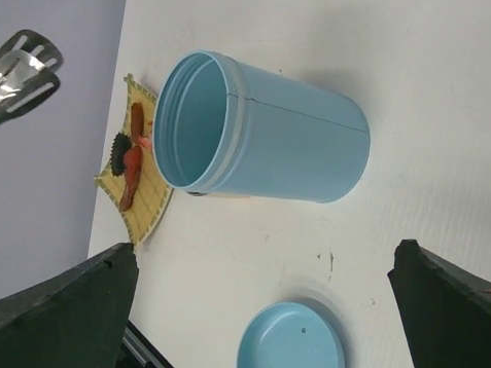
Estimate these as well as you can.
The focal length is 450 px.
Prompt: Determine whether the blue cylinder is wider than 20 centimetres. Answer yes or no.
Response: No.

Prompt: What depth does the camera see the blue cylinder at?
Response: Maybe 30.6 centimetres.

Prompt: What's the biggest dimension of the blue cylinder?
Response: around 18.2 centimetres

